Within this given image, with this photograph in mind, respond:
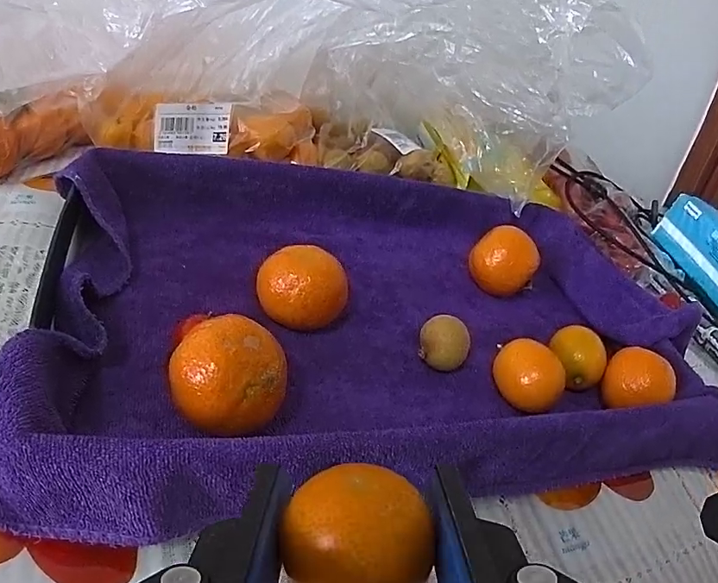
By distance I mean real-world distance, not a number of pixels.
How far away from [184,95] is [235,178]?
3.51 inches

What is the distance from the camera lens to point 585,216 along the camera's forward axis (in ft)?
1.397

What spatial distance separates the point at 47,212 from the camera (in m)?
0.268

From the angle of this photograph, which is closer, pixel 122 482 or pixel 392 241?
pixel 122 482

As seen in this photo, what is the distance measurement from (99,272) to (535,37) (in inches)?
9.67

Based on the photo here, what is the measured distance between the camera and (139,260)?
252mm

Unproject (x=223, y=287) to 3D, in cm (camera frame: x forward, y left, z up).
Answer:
(25.4, 6.6, 0.2)

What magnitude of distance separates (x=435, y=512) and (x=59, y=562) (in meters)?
0.119

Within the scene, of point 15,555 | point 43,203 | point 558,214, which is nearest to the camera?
point 15,555

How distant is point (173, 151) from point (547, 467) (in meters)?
0.305

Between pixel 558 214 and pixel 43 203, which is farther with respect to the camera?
pixel 558 214

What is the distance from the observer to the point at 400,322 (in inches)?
10.64

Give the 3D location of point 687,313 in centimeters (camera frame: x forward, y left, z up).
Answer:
(28.1, -20.1, -0.9)

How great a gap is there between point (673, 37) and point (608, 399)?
536 millimetres

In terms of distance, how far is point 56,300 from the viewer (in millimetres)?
186

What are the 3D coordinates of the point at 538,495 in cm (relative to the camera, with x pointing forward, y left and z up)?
(20.8, -7.8, -8.7)

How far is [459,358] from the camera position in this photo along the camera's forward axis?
0.243m

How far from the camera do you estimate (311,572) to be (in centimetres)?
9.0

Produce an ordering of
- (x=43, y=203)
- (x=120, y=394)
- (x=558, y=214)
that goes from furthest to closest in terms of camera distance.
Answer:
(x=558, y=214) → (x=43, y=203) → (x=120, y=394)

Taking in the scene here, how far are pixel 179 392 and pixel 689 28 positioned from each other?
70.3cm

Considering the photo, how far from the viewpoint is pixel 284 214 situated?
321mm

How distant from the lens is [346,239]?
32.4 centimetres

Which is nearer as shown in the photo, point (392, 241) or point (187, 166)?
point (187, 166)
